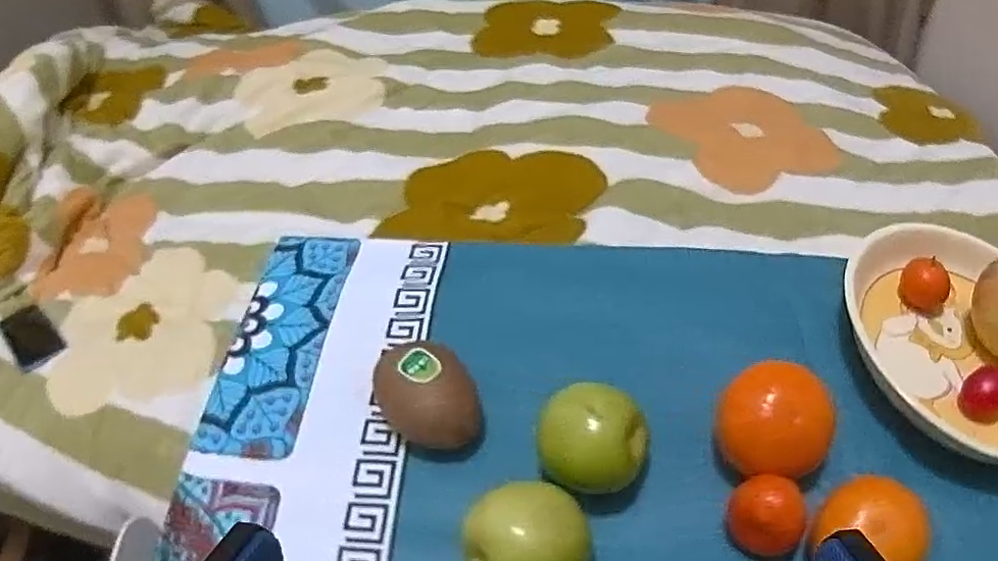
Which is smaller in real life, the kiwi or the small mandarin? The small mandarin
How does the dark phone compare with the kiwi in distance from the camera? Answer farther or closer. Farther
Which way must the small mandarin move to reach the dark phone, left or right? Left
